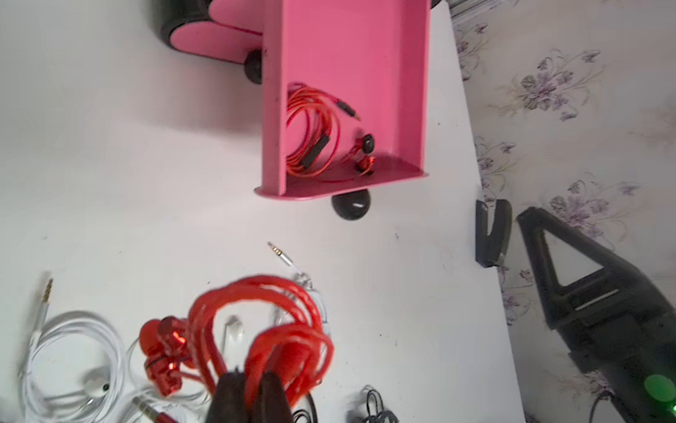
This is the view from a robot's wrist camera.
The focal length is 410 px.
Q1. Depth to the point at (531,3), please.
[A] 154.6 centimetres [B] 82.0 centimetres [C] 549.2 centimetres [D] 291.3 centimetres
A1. B

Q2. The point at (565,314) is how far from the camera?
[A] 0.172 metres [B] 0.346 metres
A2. B

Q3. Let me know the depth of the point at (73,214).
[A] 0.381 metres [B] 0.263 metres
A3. B

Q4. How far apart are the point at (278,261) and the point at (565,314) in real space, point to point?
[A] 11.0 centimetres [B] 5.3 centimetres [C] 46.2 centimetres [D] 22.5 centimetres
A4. D

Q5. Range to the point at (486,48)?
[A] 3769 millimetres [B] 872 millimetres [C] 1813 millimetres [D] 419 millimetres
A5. B

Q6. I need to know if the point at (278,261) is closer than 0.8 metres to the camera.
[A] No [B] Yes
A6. B

